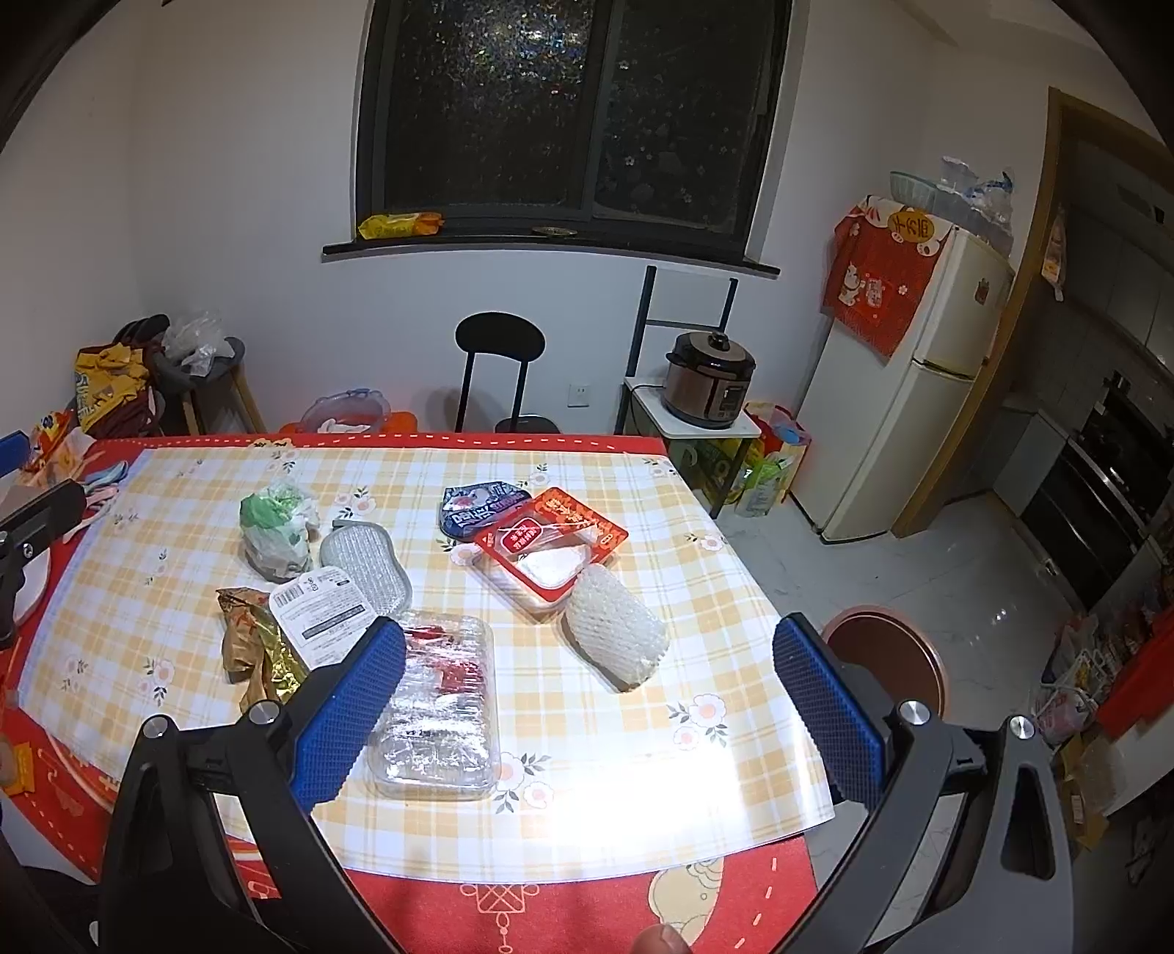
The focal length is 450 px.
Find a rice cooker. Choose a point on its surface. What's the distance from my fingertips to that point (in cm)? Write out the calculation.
Where the fingertips would meet: at (588, 613), depth ≈ 12.9 cm
Rice cooker: at (708, 379), depth ≈ 131.2 cm
Forward = object depth - fingertip depth = 131.2 - 12.9 = 118.3 cm
Right of the fingertips ≈ 37.3 cm
Down from the fingertips ≈ -37.0 cm
Straight-line distance = √(forward² + right² + down²) = √(118.3² + 37.3² + (-37.0)²) = 129.4 cm
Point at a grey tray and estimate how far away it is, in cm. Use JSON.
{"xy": [367, 569], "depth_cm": 48.7}
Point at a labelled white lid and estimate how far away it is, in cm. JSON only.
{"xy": [320, 617], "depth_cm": 37.3}
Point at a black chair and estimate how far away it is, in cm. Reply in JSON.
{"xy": [500, 335], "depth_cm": 111.9}
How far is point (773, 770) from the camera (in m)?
0.356
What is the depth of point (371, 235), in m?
1.091
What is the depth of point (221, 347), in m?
0.954
